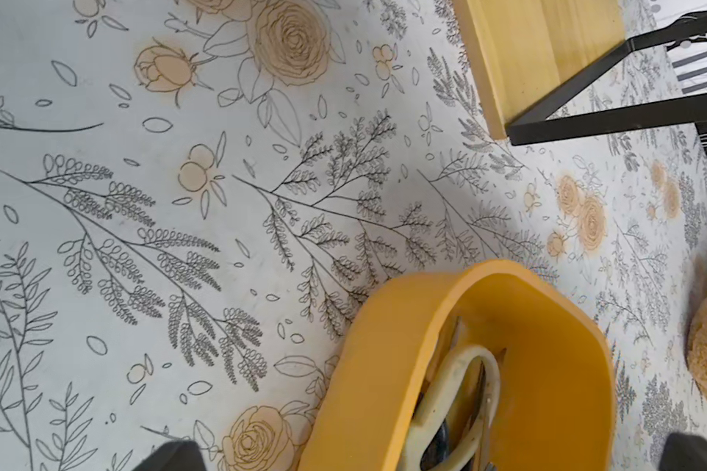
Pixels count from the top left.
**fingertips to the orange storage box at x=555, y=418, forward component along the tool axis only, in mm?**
138 millimeters.

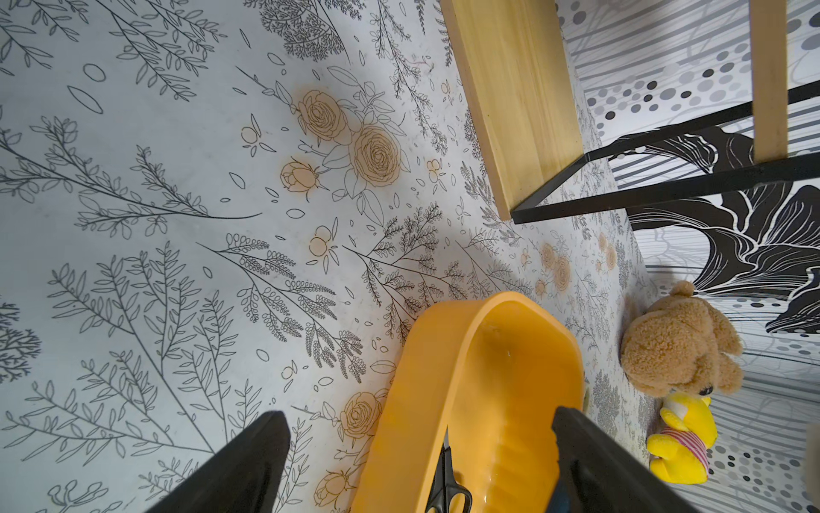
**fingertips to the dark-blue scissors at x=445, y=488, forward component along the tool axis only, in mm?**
56 millimeters.

